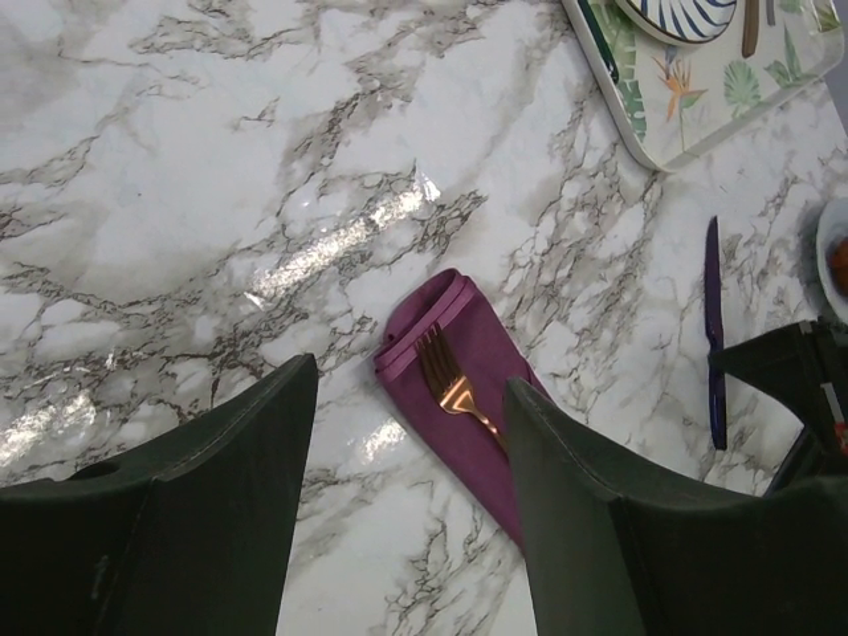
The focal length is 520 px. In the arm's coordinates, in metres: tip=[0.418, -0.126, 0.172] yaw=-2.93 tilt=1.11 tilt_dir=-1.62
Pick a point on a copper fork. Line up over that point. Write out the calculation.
Copper fork: at (452, 390)
Going straight down, the gripper lands at: (285, 400)
Error right in the picture ≈ 0.100 m
Error up in the picture ≈ 0.007 m
Picture right, in the arm's axes = (cos(yaw), sin(yaw)) = (cos(-2.93), sin(-2.93)) = (-0.978, -0.210)
Picture up, in the arm's axes = (-sin(yaw), cos(yaw)) = (0.210, -0.978)
Move = error right × picture right + error up × picture up = 0.100 × (-0.978, -0.210) + 0.007 × (0.210, -0.978) = (-0.096, -0.028) m
New position = tip + move = (0.418, -0.126) + (-0.096, -0.028) = (0.322, -0.154) m
Distance to move = √((-0.096)² + (-0.028)²) = 0.100 m
Lined up to begin with (within 0.02 m)? 0.100 ≥ 0.02, so no
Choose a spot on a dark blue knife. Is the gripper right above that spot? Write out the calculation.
Dark blue knife: at (710, 261)
Going straight down, the gripper lands at: (285, 400)
Error right in the picture ≈ 0.384 m
Error up in the picture ≈ 0.131 m
Picture right, in the arm's axes = (cos(yaw), sin(yaw)) = (cos(-2.93), sin(-2.93)) = (-0.978, -0.210)
Picture up, in the arm's axes = (-sin(yaw), cos(yaw)) = (0.210, -0.978)
Move = error right × picture right + error up × picture up = 0.384 × (-0.978, -0.210) + 0.131 × (0.210, -0.978) = (-0.348, -0.209) m
New position = tip + move = (0.418, -0.126) + (-0.348, -0.209) = (0.070, -0.335) m
Distance to move = √((-0.348)² + (-0.209)²) = 0.406 m
Lined up (within 0.02 m)? 0.406 ≥ 0.02, so no
